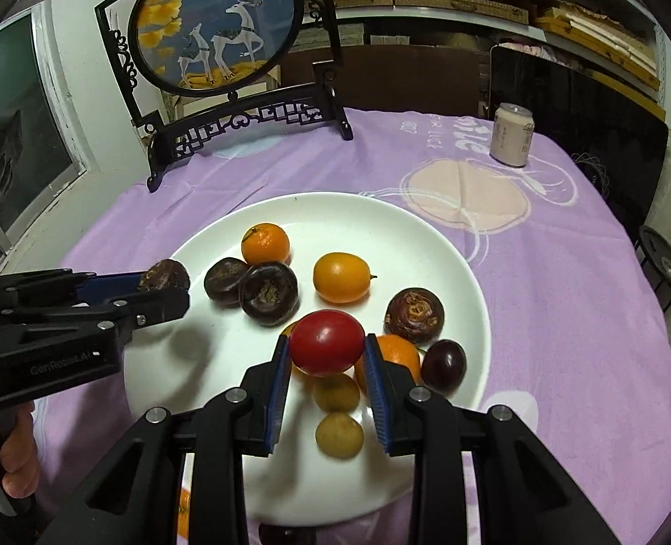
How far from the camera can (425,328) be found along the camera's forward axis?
161 mm

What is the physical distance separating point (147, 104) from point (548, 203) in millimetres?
1638

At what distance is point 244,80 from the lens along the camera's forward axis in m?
0.379

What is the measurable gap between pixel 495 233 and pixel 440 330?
0.140 meters

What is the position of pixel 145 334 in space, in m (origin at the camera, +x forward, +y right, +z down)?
(0.175, -0.148, 0.048)

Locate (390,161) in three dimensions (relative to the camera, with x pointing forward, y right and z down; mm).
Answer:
(359, 78, -154)

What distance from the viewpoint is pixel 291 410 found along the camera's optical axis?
0.503 ft

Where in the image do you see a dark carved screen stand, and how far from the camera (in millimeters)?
[243,119], 442 millimeters

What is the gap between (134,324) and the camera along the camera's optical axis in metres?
0.105

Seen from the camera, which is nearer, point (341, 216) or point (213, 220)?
point (341, 216)

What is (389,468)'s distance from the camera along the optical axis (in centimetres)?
11.4

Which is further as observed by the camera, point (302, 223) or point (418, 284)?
point (302, 223)

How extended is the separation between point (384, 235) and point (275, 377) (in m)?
0.171

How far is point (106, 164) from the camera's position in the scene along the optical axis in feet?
2.949

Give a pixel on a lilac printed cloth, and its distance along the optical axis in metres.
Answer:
[558,294], 0.182 metres

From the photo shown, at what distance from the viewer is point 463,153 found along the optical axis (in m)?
0.366

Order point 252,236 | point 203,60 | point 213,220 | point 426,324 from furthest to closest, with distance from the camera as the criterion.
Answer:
point 203,60 → point 213,220 → point 252,236 → point 426,324

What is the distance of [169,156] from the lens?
0.448 meters

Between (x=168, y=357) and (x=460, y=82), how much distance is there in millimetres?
1169
